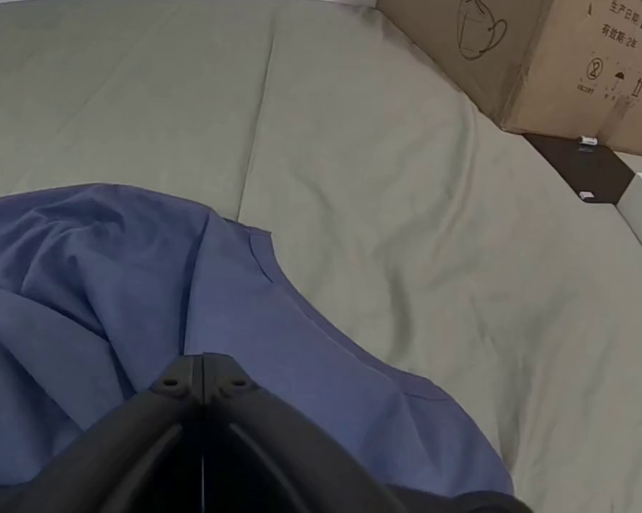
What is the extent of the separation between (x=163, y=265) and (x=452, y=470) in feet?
0.79

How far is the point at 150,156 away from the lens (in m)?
0.38

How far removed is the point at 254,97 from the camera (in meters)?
0.49

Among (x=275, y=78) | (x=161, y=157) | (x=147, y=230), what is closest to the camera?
(x=147, y=230)

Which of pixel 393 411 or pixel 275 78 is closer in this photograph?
pixel 393 411

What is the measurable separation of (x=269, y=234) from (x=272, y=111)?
0.694 ft

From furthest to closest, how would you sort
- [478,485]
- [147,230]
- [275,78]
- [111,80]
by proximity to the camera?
[275,78]
[111,80]
[147,230]
[478,485]

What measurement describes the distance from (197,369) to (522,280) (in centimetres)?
36.7

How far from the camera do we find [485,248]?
0.40 metres

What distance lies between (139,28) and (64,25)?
161mm

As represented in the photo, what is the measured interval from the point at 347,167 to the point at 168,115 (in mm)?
215

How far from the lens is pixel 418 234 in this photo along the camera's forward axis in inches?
15.45

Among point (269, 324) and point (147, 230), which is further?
point (147, 230)

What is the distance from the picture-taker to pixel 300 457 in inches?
2.82

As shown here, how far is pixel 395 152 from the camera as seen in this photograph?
47.6 centimetres

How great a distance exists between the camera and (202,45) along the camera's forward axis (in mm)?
580

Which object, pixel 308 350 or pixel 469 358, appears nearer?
pixel 308 350

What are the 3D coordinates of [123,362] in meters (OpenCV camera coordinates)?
(-0.112, 0.067, 0.219)

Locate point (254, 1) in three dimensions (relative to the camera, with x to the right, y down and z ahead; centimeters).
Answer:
(-12.3, -57.7, 80.3)

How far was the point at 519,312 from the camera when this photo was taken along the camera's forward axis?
35.8 centimetres

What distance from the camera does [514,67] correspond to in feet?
1.82

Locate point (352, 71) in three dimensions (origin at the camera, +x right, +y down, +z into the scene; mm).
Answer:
(62, -288, 612)

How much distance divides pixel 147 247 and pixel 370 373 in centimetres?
18.4
